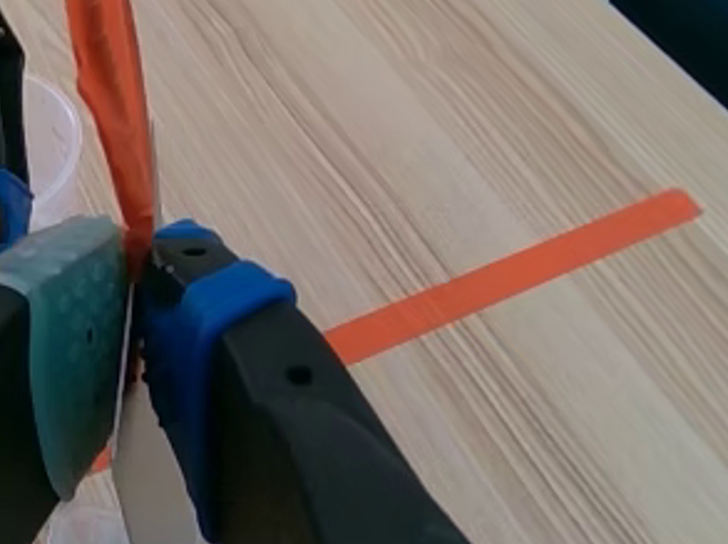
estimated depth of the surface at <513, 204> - 49.9 cm
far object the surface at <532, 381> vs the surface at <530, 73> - the surface at <530, 73>
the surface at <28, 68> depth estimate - 51.6 cm
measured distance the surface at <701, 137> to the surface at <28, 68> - 36.5 cm
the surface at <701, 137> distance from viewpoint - 53.9 cm
